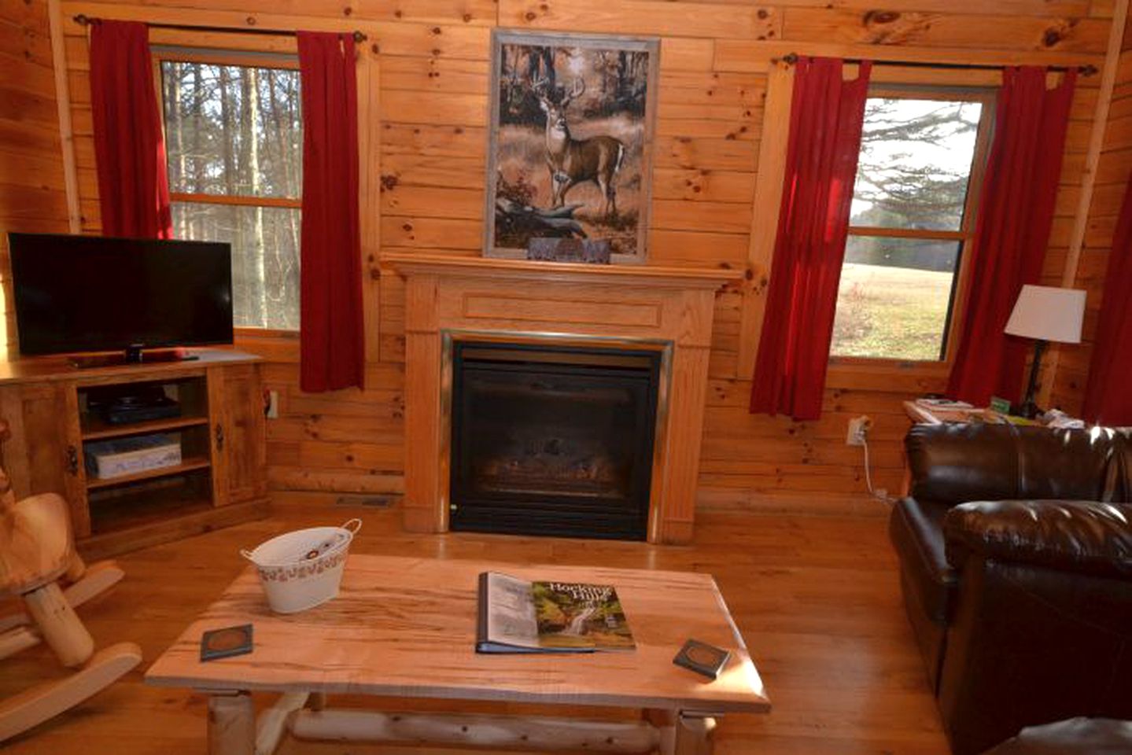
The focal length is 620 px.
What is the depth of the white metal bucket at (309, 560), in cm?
130.8
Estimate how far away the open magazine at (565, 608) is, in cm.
132.2
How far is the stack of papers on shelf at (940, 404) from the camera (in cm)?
270.3
